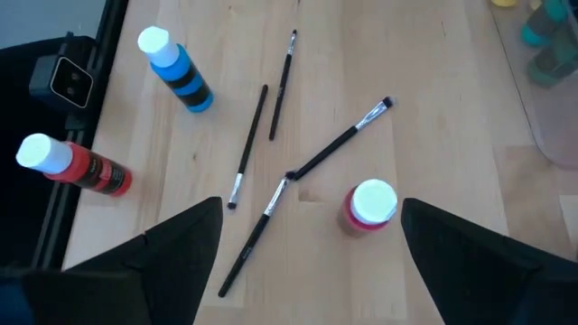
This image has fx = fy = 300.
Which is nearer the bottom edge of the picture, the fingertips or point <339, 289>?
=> point <339, 289>
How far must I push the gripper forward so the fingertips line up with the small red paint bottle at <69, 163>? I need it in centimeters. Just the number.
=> 12.2
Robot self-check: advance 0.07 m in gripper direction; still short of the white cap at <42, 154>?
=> yes
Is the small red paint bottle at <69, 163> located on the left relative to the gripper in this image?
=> yes
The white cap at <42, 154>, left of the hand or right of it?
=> left
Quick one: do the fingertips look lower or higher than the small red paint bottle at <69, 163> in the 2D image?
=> lower
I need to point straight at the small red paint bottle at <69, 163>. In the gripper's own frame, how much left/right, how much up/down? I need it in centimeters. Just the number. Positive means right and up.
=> -18.7, -2.9
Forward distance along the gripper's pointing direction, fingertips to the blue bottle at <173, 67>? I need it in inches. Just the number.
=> 6.8
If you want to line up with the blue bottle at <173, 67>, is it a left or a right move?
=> left
